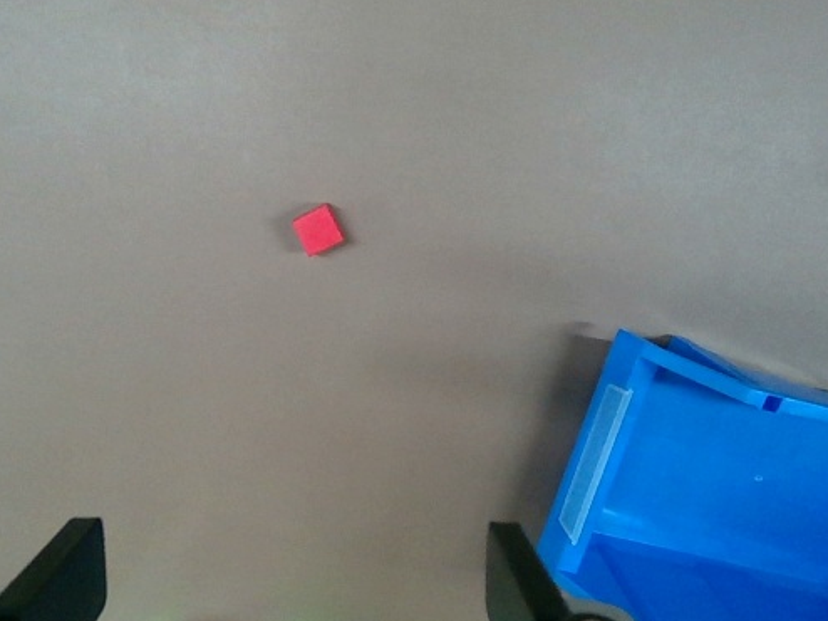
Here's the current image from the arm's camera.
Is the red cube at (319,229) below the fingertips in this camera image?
no
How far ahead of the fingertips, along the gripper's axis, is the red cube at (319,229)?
431 millimetres
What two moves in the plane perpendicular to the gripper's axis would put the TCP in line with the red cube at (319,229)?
left 8 millimetres / up 104 millimetres
